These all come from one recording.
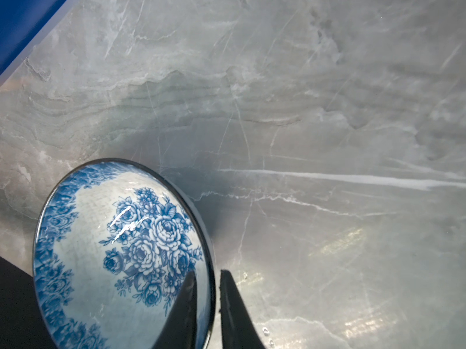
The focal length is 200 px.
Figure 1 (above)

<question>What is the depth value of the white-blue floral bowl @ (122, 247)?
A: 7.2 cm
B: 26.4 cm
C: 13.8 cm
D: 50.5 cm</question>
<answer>C</answer>
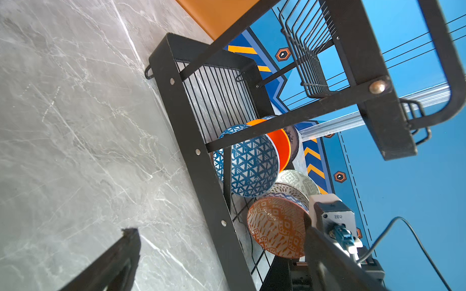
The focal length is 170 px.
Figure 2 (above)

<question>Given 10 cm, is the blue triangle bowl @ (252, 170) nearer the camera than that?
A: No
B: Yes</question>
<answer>A</answer>
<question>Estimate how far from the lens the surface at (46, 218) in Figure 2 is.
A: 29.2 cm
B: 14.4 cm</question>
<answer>B</answer>
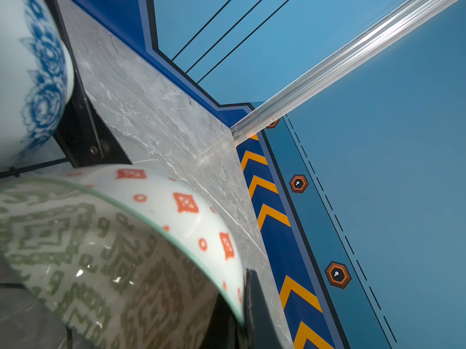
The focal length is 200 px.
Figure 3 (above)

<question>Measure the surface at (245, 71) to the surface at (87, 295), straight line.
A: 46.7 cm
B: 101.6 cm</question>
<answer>A</answer>
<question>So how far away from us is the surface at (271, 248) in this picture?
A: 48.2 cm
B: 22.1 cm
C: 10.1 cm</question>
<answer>A</answer>
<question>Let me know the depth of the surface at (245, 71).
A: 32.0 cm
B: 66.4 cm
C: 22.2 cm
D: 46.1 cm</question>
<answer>D</answer>
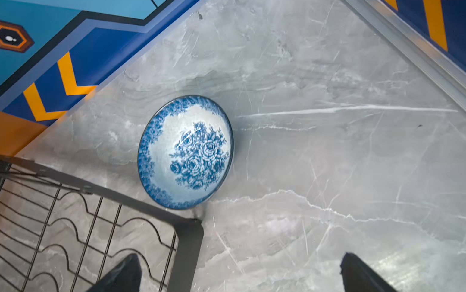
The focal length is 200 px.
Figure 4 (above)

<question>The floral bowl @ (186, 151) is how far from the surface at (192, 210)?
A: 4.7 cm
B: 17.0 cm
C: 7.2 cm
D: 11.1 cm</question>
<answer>C</answer>
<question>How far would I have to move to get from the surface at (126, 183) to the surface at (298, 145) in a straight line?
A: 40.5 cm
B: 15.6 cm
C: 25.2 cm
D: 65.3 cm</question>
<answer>C</answer>
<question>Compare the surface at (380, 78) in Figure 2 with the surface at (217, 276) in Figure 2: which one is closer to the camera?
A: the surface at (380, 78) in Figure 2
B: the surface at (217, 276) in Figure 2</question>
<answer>A</answer>
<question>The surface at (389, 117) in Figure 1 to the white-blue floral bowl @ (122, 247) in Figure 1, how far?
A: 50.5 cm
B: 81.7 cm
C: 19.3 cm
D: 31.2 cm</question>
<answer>C</answer>
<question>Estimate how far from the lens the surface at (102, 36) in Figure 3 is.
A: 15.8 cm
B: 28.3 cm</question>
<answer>B</answer>
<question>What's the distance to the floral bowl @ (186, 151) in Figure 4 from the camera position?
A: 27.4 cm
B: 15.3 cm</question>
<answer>A</answer>
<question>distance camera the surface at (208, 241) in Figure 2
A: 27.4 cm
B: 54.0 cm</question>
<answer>A</answer>
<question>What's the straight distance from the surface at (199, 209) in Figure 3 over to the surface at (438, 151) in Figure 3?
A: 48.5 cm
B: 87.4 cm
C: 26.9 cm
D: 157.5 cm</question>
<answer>A</answer>
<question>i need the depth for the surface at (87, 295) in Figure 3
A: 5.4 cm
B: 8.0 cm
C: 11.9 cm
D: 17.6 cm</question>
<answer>C</answer>
